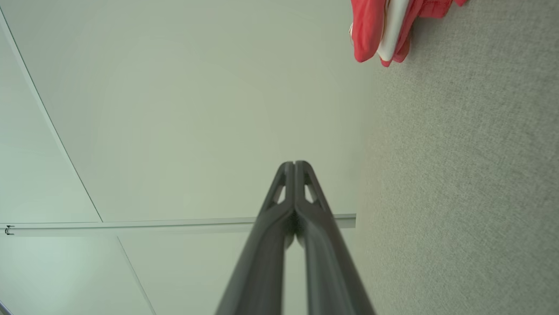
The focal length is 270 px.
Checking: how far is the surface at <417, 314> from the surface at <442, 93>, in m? Around 0.190m.
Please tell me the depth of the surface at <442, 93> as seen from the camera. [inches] Around 6.8in.
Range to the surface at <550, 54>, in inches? Around 4.1in.
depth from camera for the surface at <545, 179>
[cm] Around 11.5cm.
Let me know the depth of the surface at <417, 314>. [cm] Around 23.2cm.
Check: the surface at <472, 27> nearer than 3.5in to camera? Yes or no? No.
